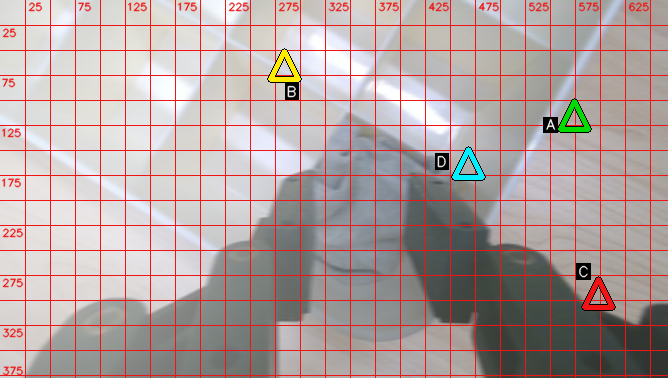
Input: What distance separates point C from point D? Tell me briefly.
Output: Measured point to point, point C and point D are 10.8 centimetres apart.
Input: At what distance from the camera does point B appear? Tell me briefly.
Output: From the viewpoint of this photo, point B is 18.7 centimetres away.
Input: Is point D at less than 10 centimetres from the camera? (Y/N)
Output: N
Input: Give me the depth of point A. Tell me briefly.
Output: The distance from the camera to point A is 18.5 centimetres.
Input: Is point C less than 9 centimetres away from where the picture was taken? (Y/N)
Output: N
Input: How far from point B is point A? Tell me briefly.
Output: The segment joining point A and point B has a length of 16.0 centimetres.
